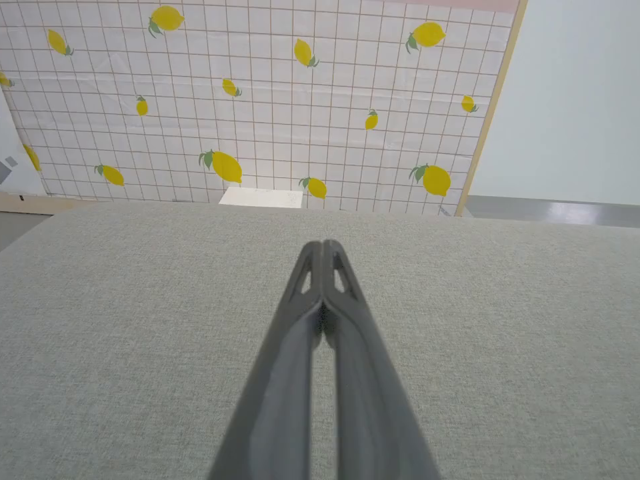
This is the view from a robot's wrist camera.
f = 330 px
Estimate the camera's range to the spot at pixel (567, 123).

Estimated at 102.0 centimetres.

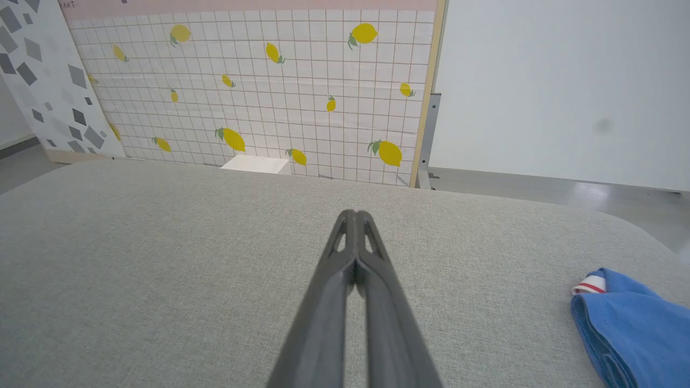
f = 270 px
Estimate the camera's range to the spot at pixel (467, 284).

Estimated at 26.2 centimetres.

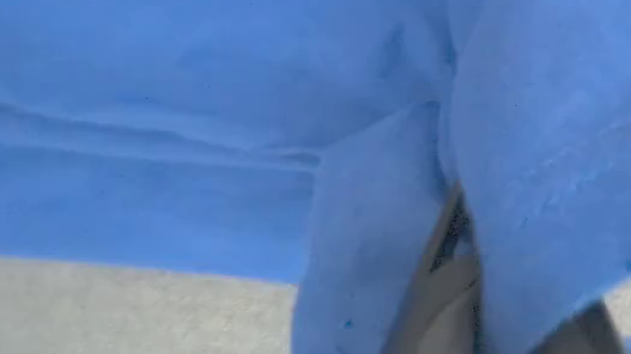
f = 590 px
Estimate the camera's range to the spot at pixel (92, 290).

Estimated at 21.1 centimetres.

